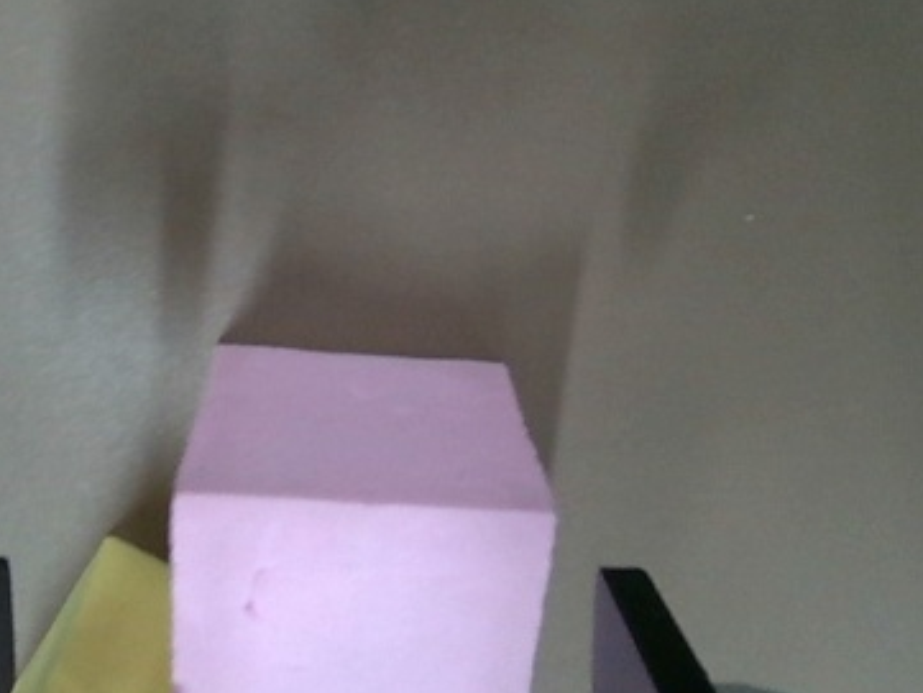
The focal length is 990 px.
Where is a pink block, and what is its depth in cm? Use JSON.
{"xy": [361, 520], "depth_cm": 16.1}
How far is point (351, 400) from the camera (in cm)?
19.4
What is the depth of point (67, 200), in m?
0.204
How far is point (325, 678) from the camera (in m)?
0.169
